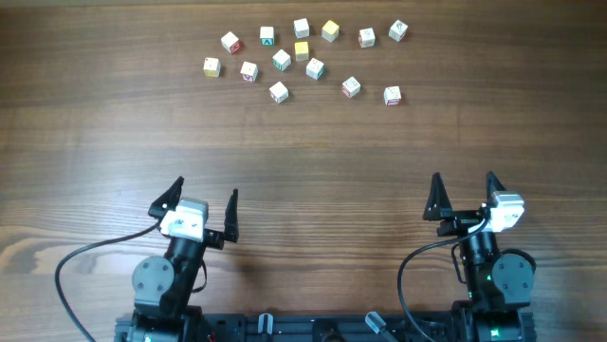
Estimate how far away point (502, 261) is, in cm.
59.1
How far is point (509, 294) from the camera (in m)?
0.576
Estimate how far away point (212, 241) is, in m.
0.688
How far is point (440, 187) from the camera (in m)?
0.704
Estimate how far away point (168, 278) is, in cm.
58.3
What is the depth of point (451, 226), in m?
0.677
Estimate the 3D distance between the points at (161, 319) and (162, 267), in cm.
10.5
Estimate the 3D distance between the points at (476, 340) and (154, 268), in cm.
47.6
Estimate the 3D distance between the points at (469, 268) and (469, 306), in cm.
5.8
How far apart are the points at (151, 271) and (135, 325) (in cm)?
10.9
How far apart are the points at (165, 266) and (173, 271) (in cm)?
1.3
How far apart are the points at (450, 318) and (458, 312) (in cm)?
1.9
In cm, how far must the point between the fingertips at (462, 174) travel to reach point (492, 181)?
5.2
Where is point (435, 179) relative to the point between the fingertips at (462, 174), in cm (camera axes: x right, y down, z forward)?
-5.1, 0.8, -1.7
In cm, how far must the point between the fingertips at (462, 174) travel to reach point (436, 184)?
5.9
